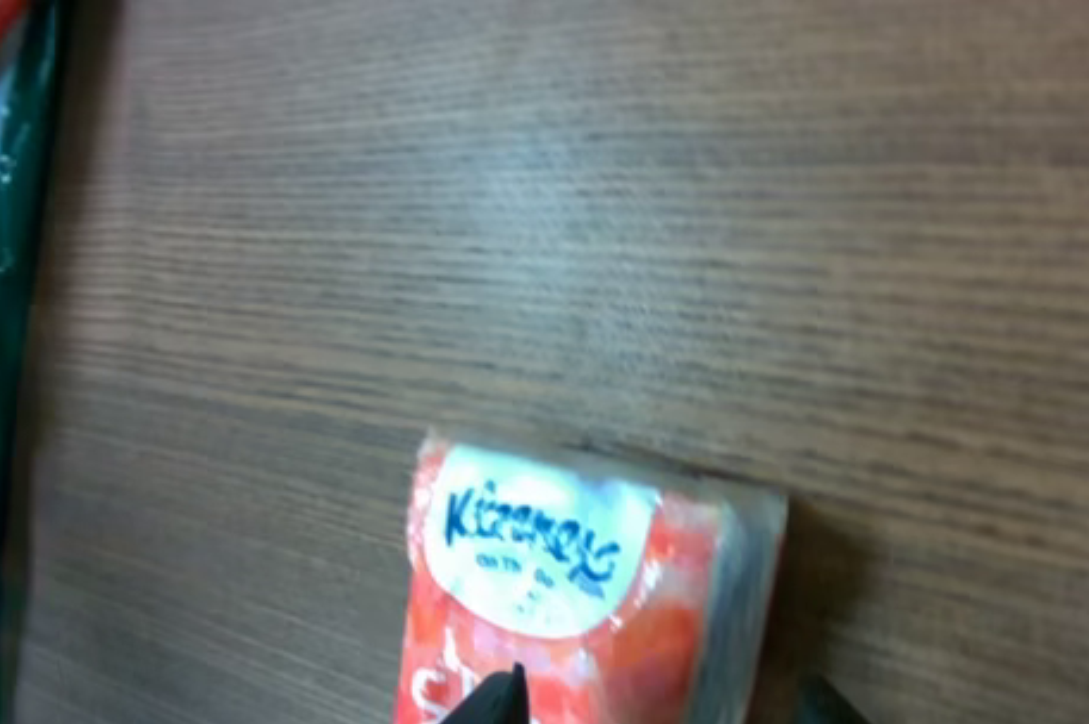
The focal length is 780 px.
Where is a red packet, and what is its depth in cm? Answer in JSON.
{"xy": [594, 560], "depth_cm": 10.9}
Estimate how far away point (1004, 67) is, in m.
0.106
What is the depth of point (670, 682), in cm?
10.5
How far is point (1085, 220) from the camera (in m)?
0.102
